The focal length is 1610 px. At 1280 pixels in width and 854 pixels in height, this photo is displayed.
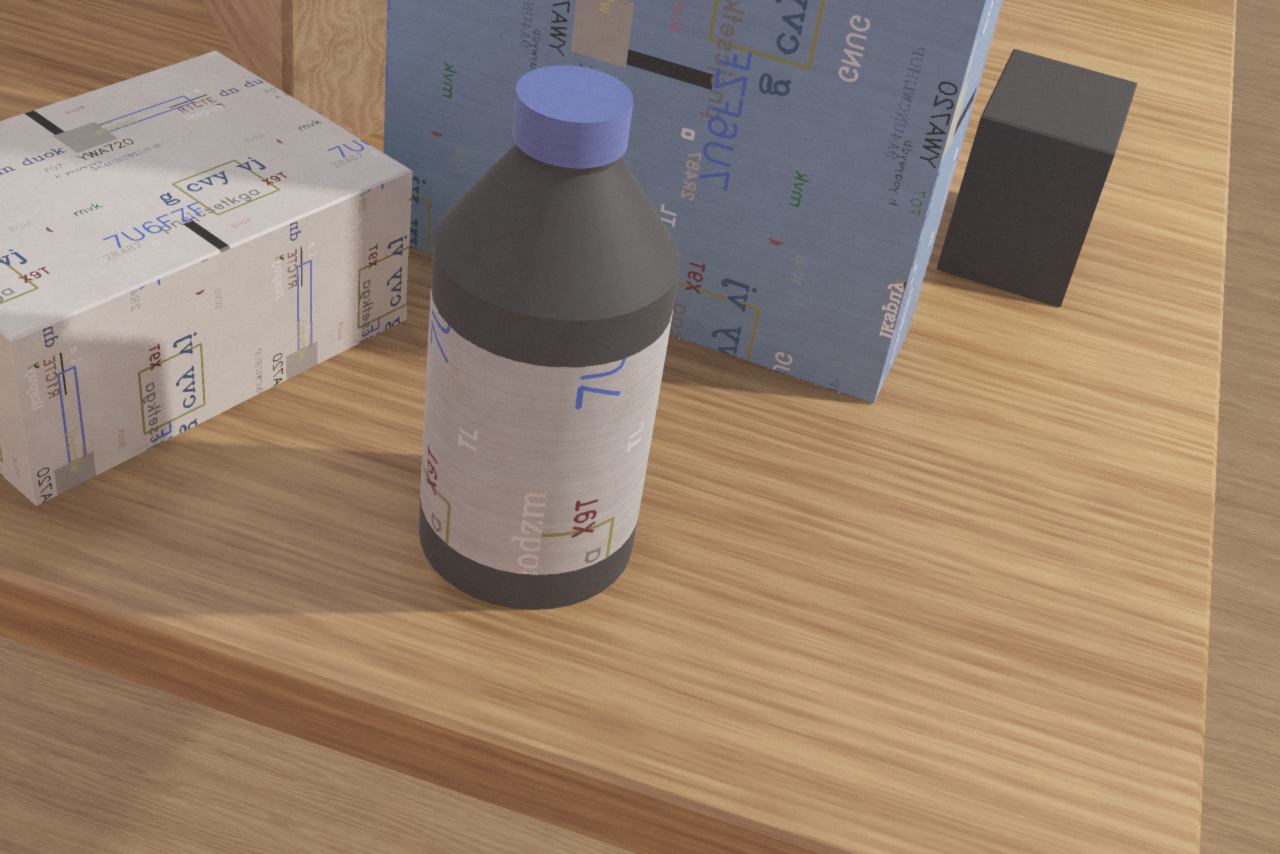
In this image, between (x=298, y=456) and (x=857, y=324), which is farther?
(x=857, y=324)

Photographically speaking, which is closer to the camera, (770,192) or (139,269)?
(139,269)

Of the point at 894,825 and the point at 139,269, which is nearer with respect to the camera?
the point at 894,825

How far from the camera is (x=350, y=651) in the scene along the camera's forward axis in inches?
18.13

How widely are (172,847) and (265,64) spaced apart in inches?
36.01

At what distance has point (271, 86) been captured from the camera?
576 millimetres

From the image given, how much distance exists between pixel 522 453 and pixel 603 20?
0.170 metres

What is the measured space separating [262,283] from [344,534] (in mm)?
87

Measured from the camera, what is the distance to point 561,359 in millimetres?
422

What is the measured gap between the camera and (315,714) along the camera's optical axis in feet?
1.511

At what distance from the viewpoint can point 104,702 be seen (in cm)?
149.8

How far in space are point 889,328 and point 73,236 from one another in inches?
10.60

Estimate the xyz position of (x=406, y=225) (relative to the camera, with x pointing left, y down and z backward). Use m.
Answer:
(0.081, -0.070, -0.557)

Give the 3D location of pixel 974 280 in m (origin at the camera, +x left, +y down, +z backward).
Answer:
(-0.135, -0.059, -0.652)

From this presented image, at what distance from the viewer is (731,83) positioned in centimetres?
52.9

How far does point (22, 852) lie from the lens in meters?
1.366

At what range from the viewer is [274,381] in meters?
0.545
